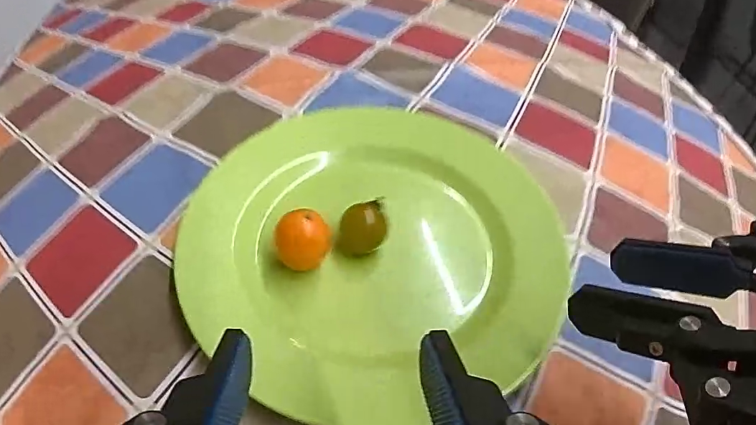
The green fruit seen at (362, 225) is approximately 2.6 centimeters in width.
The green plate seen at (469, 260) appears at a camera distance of 24.1 centimeters.
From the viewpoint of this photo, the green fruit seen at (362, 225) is 22.8 centimeters away.
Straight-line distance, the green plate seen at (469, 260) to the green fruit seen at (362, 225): 6.6 centimeters.
